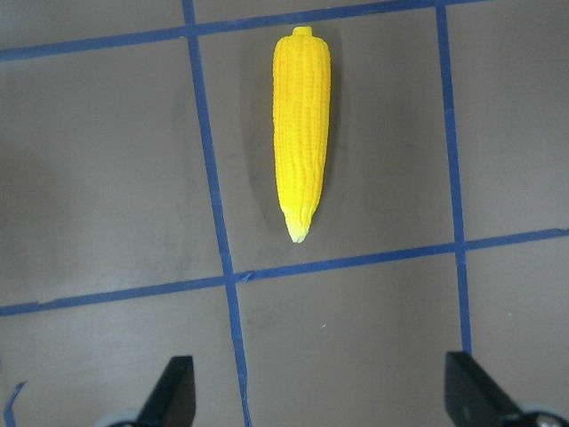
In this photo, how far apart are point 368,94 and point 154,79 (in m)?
0.204

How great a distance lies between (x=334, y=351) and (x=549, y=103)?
0.332 metres

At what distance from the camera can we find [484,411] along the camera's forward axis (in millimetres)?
115

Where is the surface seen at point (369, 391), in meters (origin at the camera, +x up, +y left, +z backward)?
(-0.191, -0.089, -0.443)

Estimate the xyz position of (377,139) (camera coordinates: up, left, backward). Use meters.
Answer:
(0.073, -0.090, -0.407)

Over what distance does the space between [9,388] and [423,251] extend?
0.449 metres

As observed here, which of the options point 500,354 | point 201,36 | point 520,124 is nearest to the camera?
point 201,36

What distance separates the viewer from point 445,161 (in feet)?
1.357

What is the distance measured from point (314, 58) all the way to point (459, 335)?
1.050 ft

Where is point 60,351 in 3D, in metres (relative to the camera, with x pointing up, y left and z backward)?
(-0.141, 0.230, -0.420)

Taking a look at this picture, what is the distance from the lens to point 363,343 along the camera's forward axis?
1.430ft

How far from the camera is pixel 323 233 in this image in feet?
1.371

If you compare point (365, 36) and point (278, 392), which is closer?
point (365, 36)

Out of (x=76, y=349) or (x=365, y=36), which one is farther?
(x=76, y=349)

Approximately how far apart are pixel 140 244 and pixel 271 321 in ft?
0.505

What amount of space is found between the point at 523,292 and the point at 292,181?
0.278m

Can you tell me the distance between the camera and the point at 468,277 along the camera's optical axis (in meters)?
0.432

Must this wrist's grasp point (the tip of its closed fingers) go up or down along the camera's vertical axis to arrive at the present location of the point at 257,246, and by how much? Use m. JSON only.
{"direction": "up", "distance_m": 0.024}

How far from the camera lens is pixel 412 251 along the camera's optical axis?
425mm

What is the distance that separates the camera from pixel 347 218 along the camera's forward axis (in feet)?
1.368

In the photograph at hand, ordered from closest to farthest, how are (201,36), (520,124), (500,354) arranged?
(201,36) → (520,124) → (500,354)

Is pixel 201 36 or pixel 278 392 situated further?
pixel 278 392

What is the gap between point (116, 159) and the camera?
396 mm

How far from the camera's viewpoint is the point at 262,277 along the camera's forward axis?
421 mm

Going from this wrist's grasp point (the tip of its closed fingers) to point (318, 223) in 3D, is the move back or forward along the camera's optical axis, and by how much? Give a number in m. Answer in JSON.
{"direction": "forward", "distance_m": 0.256}

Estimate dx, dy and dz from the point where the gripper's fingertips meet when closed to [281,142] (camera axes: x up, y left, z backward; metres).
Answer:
(0.121, 0.016, -0.209)

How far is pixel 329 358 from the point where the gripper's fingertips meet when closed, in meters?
0.294
